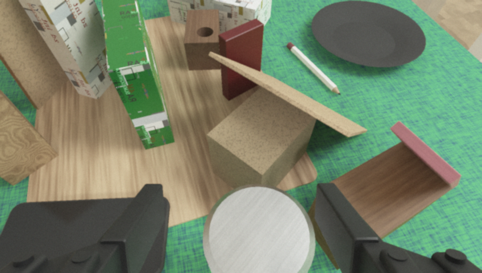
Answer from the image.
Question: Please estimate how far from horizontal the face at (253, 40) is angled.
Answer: 90 deg

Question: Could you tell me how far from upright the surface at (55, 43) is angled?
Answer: 0 deg

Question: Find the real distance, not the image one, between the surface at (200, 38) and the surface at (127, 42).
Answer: 14.1 cm

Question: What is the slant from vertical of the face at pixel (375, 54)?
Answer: 90 deg

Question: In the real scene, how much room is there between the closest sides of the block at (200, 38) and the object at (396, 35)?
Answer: 14.4 cm

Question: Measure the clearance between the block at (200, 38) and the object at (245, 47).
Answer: 4.4 cm

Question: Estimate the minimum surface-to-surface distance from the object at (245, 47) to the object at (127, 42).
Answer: 7.6 cm

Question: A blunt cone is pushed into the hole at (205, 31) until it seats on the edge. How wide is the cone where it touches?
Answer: 2.3 cm

